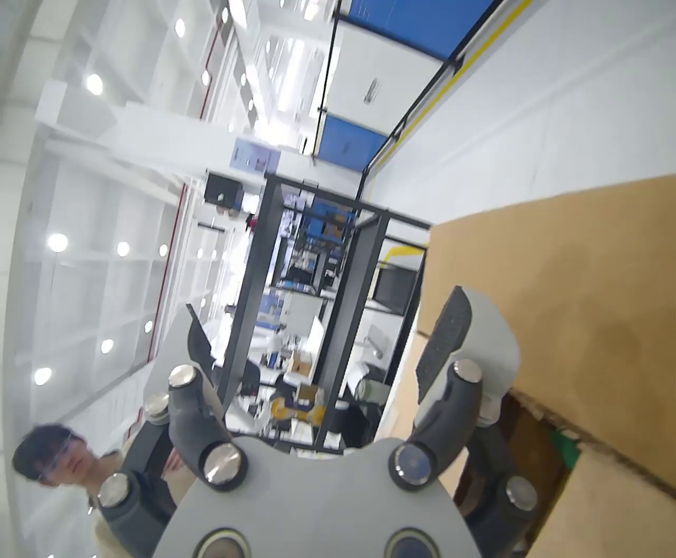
Determine whether the spot at x=576, y=316 is positioned at a distance of less than 68 millimeters from the camera.
[A] No
[B] Yes
[A]
What distance is the spot at x=153, y=511 from the camera at?
[A] 57 millimeters
[B] 29 millimeters
[A]
Which of these is closer to the viewer: the spot at x=568, y=344 or the spot at x=131, y=151?
[A] the spot at x=131, y=151
[B] the spot at x=568, y=344
[B]
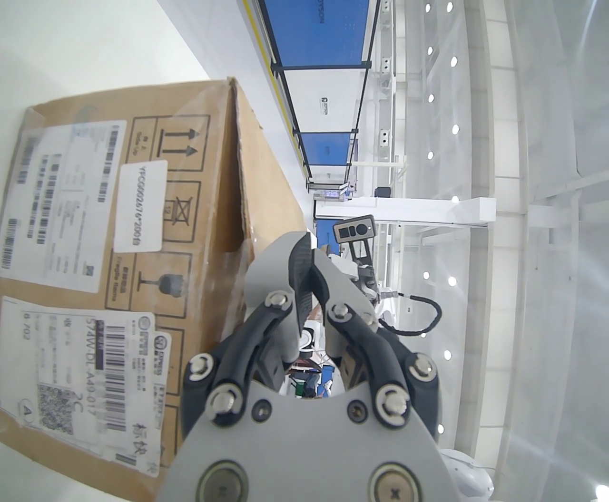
Determine whether the spot at x=466, y=280 is positioned at a distance of less than 11000 millimeters from the camera.
[A] No
[B] Yes
[B]
What distance is the spot at x=250, y=16 from the camera at?
[A] 494 millimeters
[B] 773 millimeters
[C] 1211 millimeters
[D] 1898 millimeters
[D]
Which of these is closer to the viewer: the spot at x=109, y=284 or the spot at x=460, y=130?
[A] the spot at x=109, y=284
[B] the spot at x=460, y=130
[A]
